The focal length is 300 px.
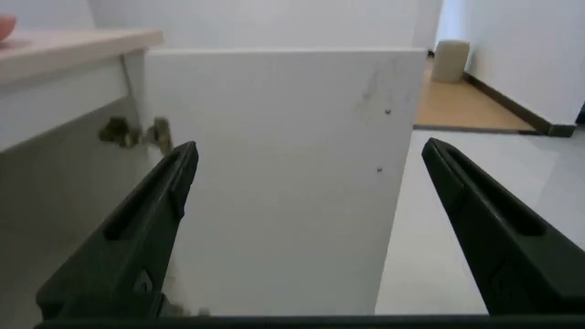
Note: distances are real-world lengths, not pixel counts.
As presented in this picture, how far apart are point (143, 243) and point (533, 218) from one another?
0.350ft

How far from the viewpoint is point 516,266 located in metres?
0.076

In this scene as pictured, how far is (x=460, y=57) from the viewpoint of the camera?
263.1cm

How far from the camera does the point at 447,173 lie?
0.355 ft

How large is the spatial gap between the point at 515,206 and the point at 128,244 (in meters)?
0.108

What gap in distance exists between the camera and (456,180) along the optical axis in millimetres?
103

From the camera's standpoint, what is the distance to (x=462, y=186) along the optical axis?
99mm

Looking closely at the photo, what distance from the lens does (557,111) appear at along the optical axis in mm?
1724

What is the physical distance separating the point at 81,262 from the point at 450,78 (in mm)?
3162

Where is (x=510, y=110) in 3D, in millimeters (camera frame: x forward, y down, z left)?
(2046, -408, -1504)

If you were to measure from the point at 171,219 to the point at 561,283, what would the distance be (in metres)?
0.108

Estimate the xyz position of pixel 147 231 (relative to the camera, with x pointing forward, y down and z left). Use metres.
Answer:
(0.082, 0.017, 0.039)

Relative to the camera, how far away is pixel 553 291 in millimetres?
66

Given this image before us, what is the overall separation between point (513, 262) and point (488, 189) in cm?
2.7

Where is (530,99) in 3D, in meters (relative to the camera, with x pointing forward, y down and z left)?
(1.913, -0.452, -1.536)

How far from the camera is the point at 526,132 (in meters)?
1.756

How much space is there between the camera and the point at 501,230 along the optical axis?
3.21 inches
